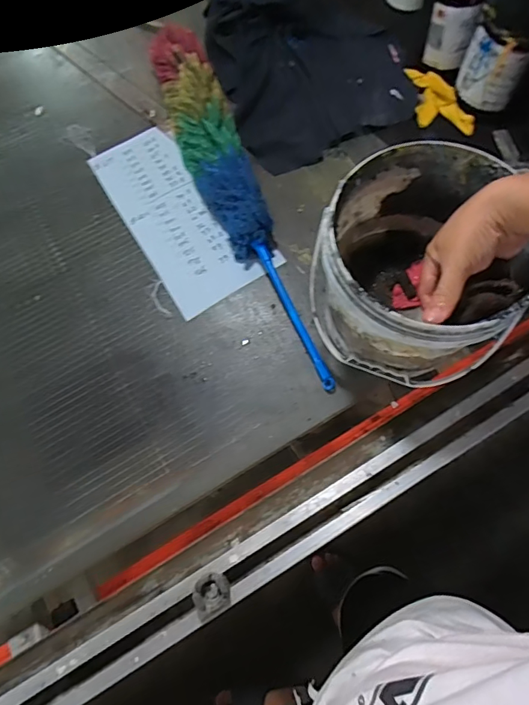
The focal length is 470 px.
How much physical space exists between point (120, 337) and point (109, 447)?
155mm

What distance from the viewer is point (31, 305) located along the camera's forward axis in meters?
0.682

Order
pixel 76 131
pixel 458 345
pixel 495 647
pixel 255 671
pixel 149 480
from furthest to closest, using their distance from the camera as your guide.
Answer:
1. pixel 255 671
2. pixel 76 131
3. pixel 149 480
4. pixel 458 345
5. pixel 495 647

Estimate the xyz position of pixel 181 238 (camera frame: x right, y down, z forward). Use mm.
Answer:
(-127, -175, 714)

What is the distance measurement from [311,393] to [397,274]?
0.192 m

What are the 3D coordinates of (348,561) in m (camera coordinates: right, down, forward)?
(0.236, 0.587, 1.314)

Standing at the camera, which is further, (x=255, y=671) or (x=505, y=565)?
(x=505, y=565)

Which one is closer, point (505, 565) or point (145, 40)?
point (145, 40)

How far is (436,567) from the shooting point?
1408mm

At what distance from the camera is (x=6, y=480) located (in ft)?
2.003

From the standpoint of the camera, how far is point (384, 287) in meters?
0.603

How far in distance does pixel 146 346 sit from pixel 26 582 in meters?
0.325

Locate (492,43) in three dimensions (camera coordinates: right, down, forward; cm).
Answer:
(31.9, -43.4, 65.6)

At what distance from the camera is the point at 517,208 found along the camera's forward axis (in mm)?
401

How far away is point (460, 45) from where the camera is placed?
28.69 inches

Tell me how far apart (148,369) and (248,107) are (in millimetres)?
465

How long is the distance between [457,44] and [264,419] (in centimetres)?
65.4

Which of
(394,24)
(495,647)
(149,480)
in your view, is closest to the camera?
(495,647)

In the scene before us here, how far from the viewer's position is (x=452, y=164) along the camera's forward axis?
20.53 inches

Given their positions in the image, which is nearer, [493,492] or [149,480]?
[149,480]

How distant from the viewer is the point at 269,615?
125.1cm

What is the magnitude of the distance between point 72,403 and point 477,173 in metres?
0.578

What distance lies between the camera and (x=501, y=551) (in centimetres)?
143.9
